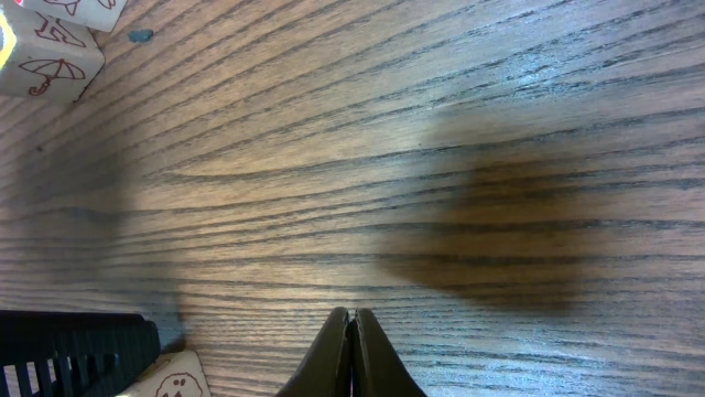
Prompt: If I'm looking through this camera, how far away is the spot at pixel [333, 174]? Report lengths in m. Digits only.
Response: 0.116

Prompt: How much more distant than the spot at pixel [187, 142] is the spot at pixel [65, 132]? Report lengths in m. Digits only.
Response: 0.027

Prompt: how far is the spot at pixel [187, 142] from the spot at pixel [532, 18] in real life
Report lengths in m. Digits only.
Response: 0.121

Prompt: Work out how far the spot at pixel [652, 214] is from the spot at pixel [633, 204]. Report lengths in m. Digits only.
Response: 0.005

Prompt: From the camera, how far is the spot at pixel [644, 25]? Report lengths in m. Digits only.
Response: 0.083

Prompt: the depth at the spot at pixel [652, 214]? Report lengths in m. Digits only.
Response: 0.087

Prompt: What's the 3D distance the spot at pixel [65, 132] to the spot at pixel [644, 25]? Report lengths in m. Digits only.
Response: 0.217

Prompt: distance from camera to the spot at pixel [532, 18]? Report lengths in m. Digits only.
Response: 0.091

